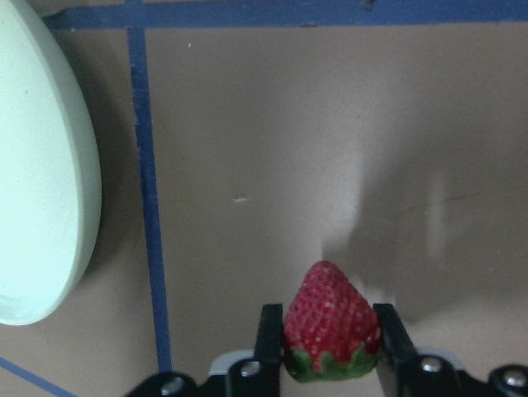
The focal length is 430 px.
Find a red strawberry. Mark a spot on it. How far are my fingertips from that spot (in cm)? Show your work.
Where the fingertips would meet: at (328, 331), depth ≈ 16.0 cm
Red strawberry: at (331, 324), depth ≈ 13.2 cm
Forward = object depth - fingertip depth = 13.2 - 16.0 = -2.8 cm
Right of the fingertips ≈ -0.1 cm
Down from the fingertips ≈ -1.2 cm
Straight-line distance = √(forward² + right² + down²) = √((-2.8)² + (-0.1)² + (-1.2)²) = 3.0 cm
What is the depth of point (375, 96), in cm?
14.2
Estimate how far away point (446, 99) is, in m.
0.133
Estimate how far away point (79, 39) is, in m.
0.193
